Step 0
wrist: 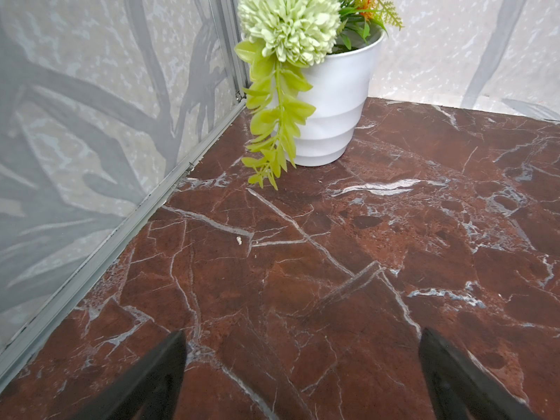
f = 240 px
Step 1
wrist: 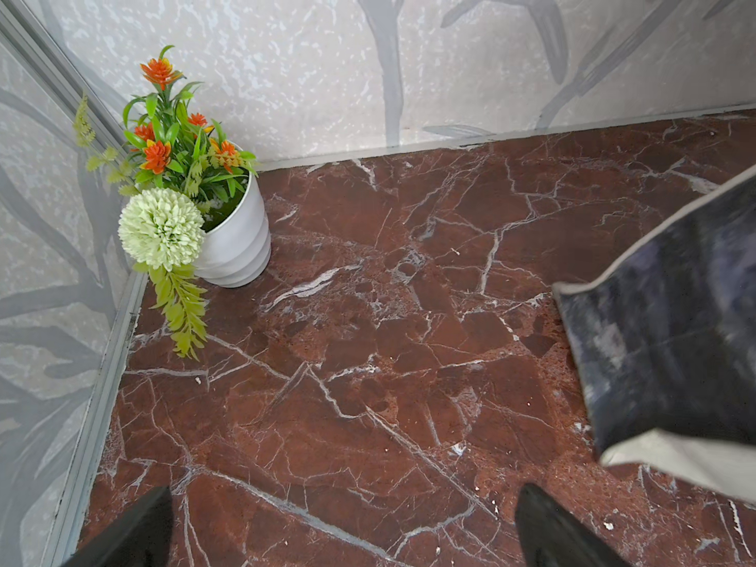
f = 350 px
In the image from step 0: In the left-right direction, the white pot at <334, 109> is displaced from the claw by 3.0 cm right.
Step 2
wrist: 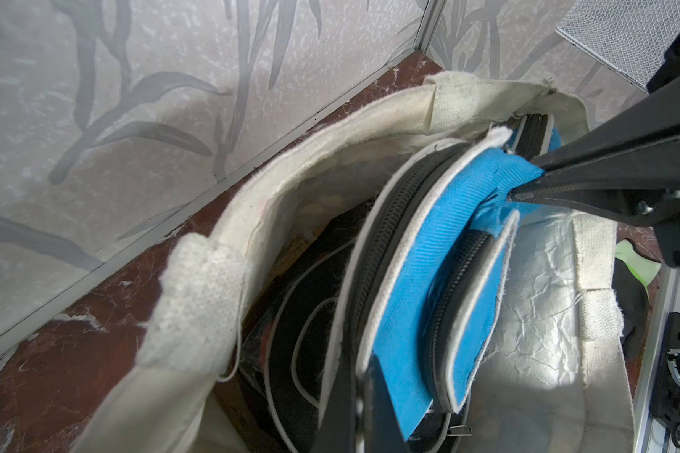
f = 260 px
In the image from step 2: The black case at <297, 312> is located 15.0 cm from the end effector's fingertips.
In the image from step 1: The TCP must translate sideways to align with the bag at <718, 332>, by 22.4 cm right.
